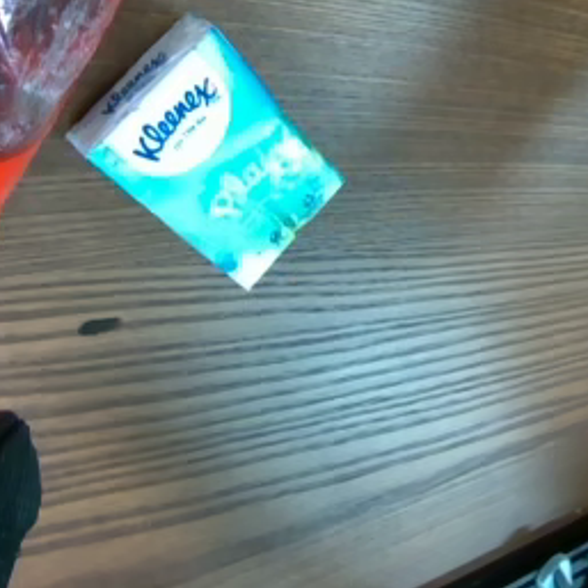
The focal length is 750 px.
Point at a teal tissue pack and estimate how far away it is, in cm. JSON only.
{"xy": [191, 138], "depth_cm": 21.1}
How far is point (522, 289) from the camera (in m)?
0.394
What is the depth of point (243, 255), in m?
0.237
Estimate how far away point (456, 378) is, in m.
0.384
